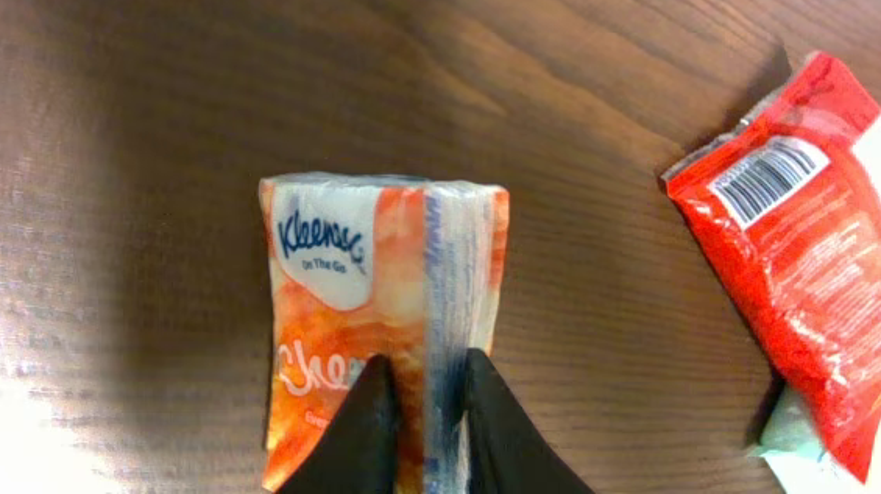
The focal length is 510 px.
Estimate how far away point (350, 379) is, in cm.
9.8
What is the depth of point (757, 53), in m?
0.235
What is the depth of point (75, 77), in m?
0.106
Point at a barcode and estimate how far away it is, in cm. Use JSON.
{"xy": [774, 172], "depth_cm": 19.1}
